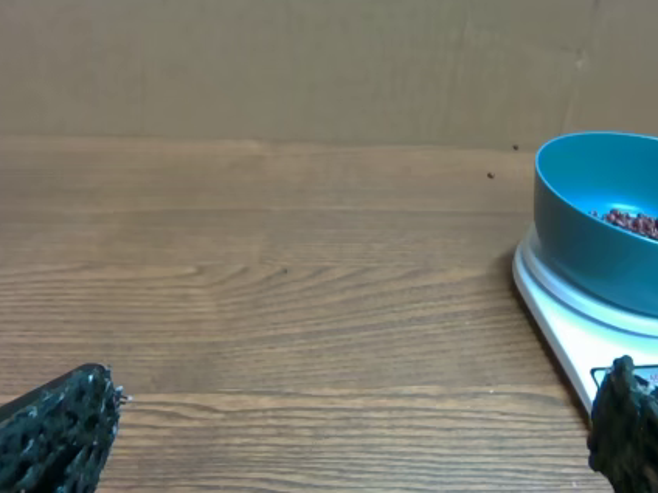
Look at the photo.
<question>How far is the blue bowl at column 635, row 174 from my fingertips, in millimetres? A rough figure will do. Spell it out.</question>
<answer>three hundred eighty-four millimetres</answer>
